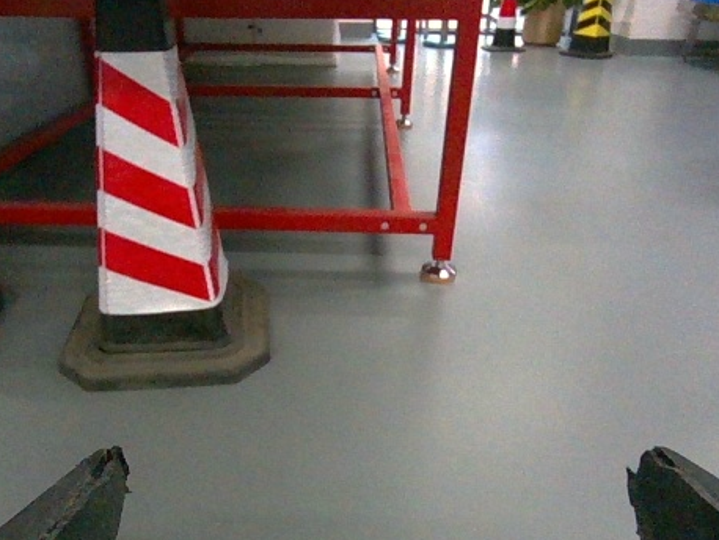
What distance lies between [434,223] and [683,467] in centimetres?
128.3

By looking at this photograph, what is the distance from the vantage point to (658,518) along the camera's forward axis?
0.091 m

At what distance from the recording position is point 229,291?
46.96 inches

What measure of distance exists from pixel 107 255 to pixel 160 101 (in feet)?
0.855

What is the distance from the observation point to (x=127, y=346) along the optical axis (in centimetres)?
106.0

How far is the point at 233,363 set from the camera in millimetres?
1053

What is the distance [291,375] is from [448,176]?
1.746 feet

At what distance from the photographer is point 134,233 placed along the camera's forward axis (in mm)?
1003

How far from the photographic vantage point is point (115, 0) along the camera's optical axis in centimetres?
89.6

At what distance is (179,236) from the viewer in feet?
3.339

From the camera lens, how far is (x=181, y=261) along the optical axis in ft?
3.385

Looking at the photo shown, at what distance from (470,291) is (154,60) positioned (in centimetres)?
79.0

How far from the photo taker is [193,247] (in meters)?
1.030

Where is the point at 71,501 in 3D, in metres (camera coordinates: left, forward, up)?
(0.039, 0.081, -0.032)

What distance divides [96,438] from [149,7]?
2.089ft

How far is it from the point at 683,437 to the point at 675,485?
1027 millimetres

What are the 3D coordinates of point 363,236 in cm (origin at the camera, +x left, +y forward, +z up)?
(-0.8, 162.7, 8.4)

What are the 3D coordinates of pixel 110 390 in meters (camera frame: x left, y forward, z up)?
(0.417, 1.013, -0.201)
